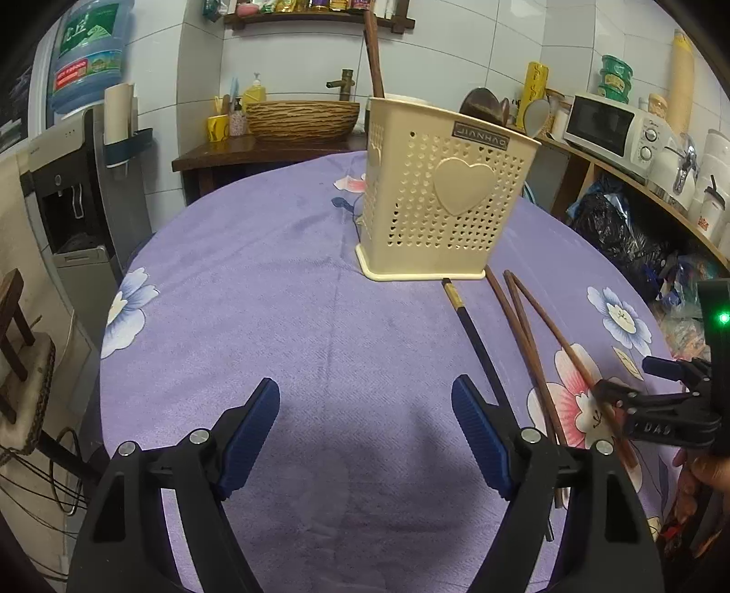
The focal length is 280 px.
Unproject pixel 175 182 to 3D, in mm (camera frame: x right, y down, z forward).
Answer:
(-635, -414, 709)

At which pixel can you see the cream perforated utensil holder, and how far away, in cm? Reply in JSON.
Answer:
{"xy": [438, 192], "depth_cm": 20.0}

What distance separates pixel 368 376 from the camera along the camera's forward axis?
176mm

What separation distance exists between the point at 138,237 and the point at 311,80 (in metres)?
0.910

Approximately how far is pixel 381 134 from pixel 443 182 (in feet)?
0.196

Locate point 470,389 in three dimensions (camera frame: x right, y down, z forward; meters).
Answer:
(0.040, 0.032, 0.099)

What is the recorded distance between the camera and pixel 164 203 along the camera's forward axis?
2.453 ft

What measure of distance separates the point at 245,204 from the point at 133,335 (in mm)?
247

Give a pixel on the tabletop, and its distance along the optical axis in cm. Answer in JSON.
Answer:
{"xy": [274, 274], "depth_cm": 23.9}

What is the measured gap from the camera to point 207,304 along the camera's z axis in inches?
7.91

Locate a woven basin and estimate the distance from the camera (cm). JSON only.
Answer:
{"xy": [301, 119], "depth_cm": 65.6}

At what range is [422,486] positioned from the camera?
0.126m

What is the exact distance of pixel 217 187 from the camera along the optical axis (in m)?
0.748

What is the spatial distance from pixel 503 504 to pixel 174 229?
0.420 metres

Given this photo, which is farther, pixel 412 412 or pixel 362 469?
pixel 412 412

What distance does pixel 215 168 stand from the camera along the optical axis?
2.309ft

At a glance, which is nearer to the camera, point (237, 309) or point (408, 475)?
point (408, 475)

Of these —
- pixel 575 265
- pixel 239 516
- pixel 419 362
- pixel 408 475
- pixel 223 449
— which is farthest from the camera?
pixel 575 265

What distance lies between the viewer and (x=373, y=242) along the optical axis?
0.761ft

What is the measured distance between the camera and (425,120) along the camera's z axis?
157mm

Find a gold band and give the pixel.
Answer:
(454, 296)

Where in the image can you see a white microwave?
(612, 128)
